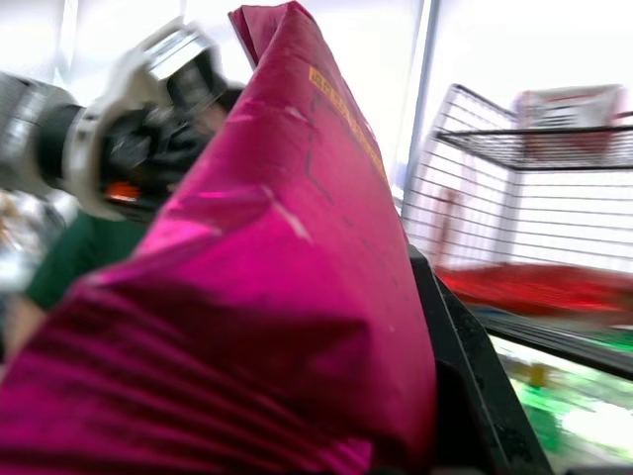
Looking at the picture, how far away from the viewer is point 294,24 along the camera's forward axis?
112mm

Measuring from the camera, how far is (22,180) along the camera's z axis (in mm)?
200

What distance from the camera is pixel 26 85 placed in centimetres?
19.8

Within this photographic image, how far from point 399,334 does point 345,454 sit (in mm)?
20

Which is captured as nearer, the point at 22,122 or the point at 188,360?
the point at 188,360

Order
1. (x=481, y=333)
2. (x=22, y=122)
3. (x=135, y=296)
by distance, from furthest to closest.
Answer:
(x=22, y=122) > (x=481, y=333) > (x=135, y=296)

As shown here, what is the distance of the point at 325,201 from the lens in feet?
0.235

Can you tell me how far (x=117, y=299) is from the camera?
0.157 feet

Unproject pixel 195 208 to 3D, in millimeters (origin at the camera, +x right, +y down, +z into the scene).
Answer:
(-18, -4, 61)

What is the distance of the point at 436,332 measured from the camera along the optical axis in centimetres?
7.2

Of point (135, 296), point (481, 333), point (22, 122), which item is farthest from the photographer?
point (22, 122)

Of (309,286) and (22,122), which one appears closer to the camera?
(309,286)

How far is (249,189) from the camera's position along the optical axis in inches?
2.48

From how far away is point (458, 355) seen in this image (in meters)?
0.069

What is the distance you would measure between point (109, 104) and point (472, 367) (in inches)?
7.34

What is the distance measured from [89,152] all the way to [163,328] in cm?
16.6

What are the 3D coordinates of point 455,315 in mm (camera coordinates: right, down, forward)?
(28, 15, 75)

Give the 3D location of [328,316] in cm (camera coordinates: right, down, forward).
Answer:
(0.3, 1.2, 5.8)

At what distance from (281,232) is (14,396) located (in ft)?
0.126

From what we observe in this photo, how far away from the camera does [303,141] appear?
76mm

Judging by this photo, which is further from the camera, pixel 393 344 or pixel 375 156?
pixel 375 156

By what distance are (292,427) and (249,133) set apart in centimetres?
5.1

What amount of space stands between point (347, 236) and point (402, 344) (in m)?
0.021
